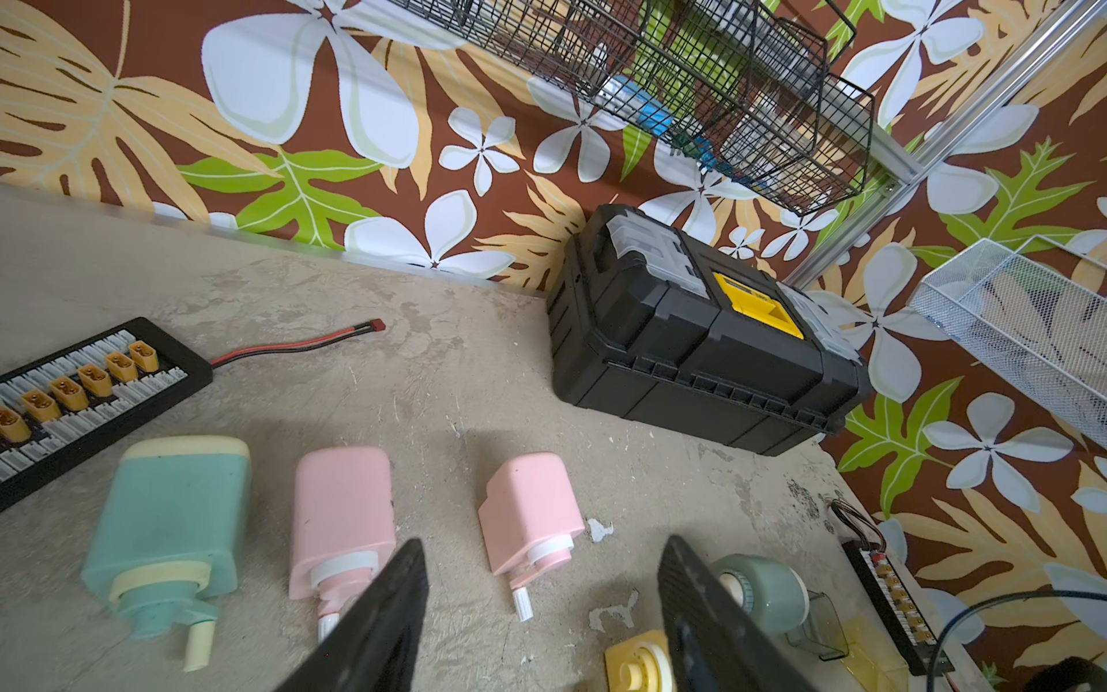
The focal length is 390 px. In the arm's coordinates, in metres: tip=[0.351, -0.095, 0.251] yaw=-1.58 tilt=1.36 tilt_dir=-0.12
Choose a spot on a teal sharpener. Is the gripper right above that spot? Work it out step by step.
Teal sharpener: pixel (168, 515)
Spot straight below the gripper: below the image
Gap right in the image ~ -0.131 m
Gap up in the image ~ 0.053 m
Image right, in the arm's axes = (cos(yaw), sin(yaw)) = (cos(-1.58), sin(-1.58)) = (-0.009, -1.000)
Image up, in the arm's axes = (-sin(yaw), cos(yaw)) = (1.000, -0.009)
Move = gap right * image right + gap up * image up = -0.131 * (-0.009, -1.000) + 0.053 * (1.000, -0.009) = (0.054, 0.131) m
Goal = tip + move = (0.351, -0.095) + (0.054, 0.131) = (0.405, 0.036) m
Distance to move = sqrt(0.054**2 + 0.131**2) = 0.142 m
Lined up (within 0.02 m)? 0.142 >= 0.02, so no
